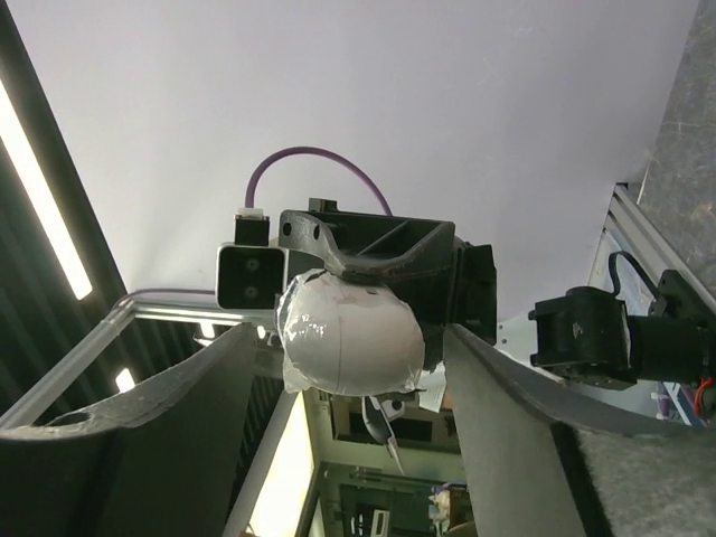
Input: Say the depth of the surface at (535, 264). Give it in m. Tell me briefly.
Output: I'd say 0.749 metres.
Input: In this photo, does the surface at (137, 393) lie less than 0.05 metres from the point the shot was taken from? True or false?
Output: False
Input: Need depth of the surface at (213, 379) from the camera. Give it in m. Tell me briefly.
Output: Depth: 0.101 metres.
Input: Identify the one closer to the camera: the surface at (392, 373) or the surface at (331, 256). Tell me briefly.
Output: I'd say the surface at (392, 373).
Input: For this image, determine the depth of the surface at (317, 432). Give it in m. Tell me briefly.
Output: I'd estimate 4.673 metres.
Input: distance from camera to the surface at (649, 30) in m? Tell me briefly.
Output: The depth is 0.543 metres.
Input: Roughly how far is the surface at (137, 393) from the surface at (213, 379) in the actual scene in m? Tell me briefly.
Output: Around 0.017 metres.
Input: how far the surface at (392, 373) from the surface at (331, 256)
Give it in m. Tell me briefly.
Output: ~0.067 metres
